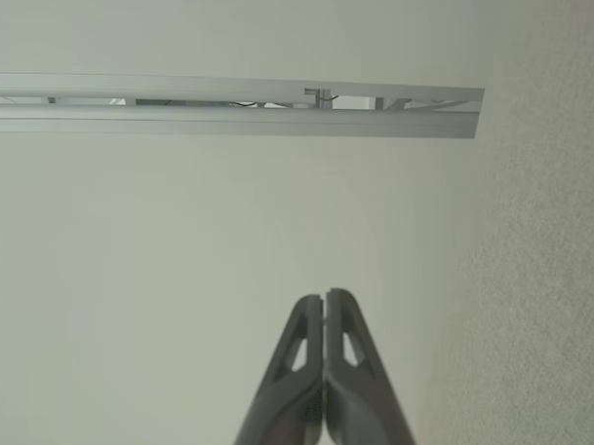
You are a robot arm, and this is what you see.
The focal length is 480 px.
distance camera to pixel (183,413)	35.2 inches
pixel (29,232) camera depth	29.5 inches
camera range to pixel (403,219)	29.4 inches
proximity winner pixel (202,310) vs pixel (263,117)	Pixel (263,117)
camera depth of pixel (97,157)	28.0 inches
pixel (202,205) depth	29.2 inches
